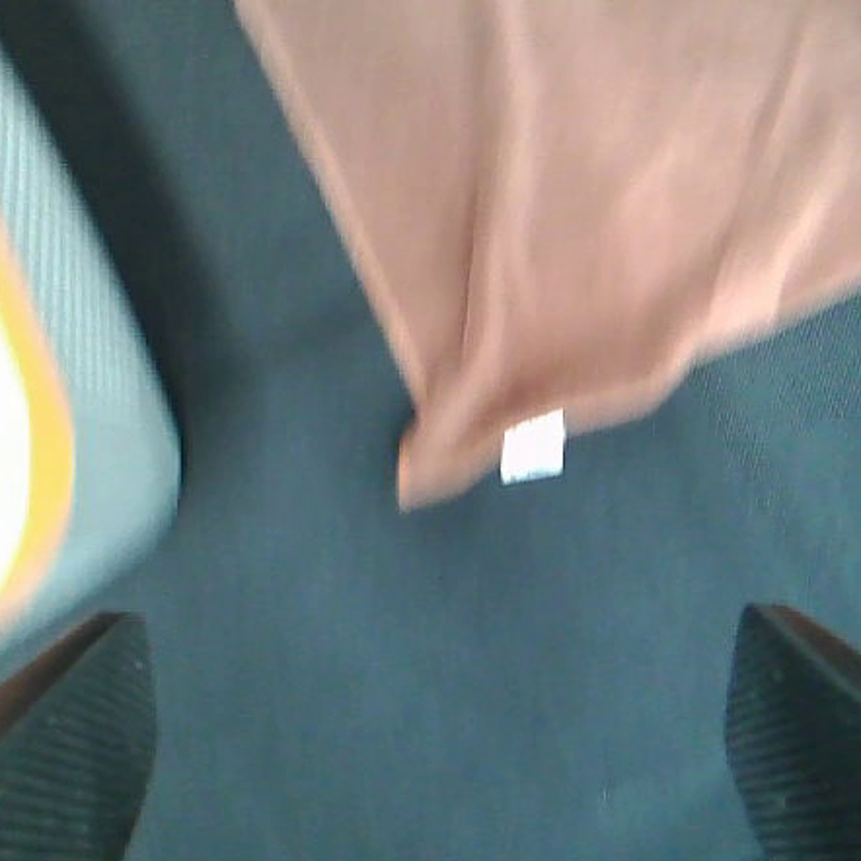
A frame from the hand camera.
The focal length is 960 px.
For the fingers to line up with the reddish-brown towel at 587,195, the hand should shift 6.8 cm to the right.
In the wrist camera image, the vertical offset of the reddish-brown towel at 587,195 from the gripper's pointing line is 1.8 cm up.
